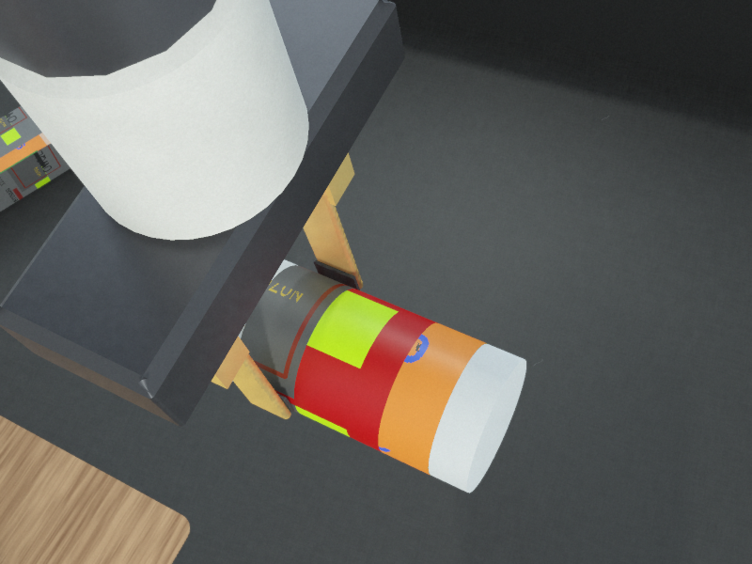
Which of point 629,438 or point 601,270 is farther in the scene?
point 601,270

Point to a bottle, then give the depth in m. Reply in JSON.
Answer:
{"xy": [384, 374], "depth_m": 0.329}

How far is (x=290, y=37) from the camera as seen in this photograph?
0.258 metres

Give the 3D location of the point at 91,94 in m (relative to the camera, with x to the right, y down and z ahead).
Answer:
(-0.055, -0.036, 0.180)

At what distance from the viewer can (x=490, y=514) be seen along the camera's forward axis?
1.896ft

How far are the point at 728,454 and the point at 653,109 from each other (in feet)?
0.874

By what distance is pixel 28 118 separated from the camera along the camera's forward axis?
0.674 m

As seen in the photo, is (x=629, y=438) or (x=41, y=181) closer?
(x=629, y=438)

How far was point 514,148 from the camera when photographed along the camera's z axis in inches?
27.36

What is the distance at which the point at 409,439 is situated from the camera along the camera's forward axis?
1.077ft

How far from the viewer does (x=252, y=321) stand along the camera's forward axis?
1.137 feet

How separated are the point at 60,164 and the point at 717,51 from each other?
1.612 ft

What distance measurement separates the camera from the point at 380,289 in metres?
0.647

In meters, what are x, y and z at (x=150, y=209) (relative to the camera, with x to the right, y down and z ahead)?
(-0.052, -0.017, 0.218)

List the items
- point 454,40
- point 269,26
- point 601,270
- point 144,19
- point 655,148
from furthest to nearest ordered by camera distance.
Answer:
point 454,40 → point 655,148 → point 601,270 → point 269,26 → point 144,19

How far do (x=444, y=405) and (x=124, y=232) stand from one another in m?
0.133

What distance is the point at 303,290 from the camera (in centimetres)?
35.0

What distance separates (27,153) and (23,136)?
1.5 cm
